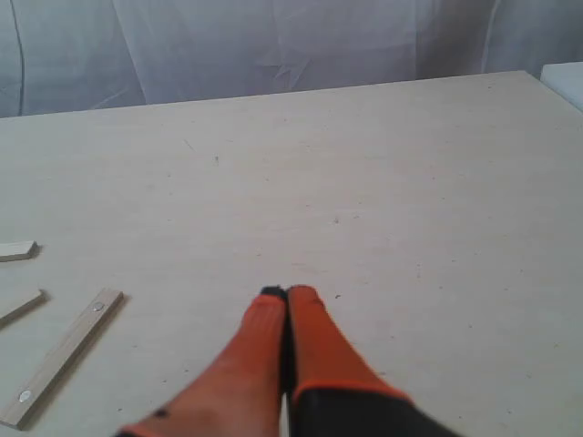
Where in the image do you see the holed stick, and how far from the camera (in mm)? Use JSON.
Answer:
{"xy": [62, 356], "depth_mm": 321}

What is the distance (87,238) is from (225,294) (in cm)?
16.4

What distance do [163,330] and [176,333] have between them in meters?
0.011

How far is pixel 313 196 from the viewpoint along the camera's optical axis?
45.5 cm

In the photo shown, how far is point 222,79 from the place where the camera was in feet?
2.514

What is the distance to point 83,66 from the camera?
76.1 cm

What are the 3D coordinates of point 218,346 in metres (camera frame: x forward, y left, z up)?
(0.318, 0.051, -0.104)

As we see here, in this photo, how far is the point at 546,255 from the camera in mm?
363

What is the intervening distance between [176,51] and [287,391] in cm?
72.1

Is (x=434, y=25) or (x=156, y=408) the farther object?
(x=434, y=25)

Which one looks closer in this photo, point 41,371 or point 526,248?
point 41,371

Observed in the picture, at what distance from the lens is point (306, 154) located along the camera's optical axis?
52.3cm

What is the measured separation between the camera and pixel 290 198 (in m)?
0.454

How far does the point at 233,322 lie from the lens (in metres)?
0.334

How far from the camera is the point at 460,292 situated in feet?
1.113

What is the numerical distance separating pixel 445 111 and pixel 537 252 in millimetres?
266

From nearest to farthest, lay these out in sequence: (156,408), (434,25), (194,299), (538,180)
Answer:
(156,408) → (194,299) → (538,180) → (434,25)

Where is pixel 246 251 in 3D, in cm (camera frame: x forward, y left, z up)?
(39.6, 3.9, -4.6)
